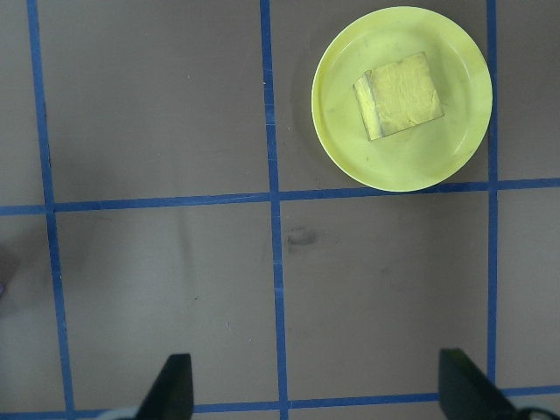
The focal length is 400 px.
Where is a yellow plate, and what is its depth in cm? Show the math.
Position in the image: (411, 159)
Opposite edges: (311, 99), (491, 99)
Size in the image = 491 − 311 = 180 px
Physical size ≈ 18.6 cm
Distance from the camera = focal length × physical size / size in the image = 400 × 18.6 / 180 = 41.3 cm
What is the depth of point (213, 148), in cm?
43.3
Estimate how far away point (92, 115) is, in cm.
42.9
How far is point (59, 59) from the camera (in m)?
0.423
